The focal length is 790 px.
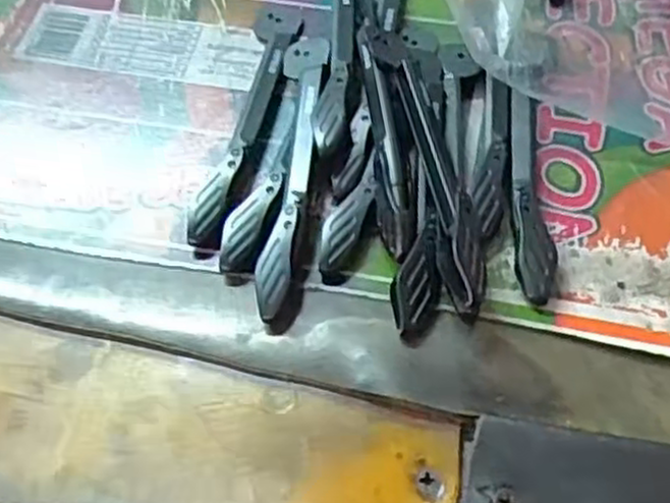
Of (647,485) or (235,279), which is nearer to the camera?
(647,485)

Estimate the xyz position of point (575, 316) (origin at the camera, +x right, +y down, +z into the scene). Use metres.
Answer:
(0.070, 0.019, 0.229)

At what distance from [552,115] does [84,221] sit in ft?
0.530

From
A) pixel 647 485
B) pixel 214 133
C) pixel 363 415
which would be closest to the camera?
pixel 647 485

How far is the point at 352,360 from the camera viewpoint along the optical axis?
223 mm

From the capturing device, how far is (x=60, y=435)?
22.0cm

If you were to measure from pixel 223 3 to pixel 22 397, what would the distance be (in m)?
0.166

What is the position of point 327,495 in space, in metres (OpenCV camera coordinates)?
(-0.002, 0.065, 0.211)

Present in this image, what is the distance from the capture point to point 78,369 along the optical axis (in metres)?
0.231

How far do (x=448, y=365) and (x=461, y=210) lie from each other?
0.045 metres

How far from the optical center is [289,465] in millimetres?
213

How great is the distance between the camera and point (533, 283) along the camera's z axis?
0.230 meters

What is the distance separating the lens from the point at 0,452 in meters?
0.219

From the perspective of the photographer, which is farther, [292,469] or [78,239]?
[78,239]

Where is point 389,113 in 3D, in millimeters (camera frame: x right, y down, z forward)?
(17, -44, 251)

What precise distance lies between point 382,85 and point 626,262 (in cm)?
9.6

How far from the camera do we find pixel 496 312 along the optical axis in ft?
0.756

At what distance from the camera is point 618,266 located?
23.9 cm

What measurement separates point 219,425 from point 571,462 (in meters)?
0.095

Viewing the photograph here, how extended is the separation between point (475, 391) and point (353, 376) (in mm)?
34

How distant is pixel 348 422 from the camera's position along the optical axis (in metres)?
0.218

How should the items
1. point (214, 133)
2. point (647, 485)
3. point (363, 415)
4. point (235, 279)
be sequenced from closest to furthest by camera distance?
point (647, 485), point (363, 415), point (235, 279), point (214, 133)

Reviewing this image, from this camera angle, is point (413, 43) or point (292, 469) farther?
point (413, 43)
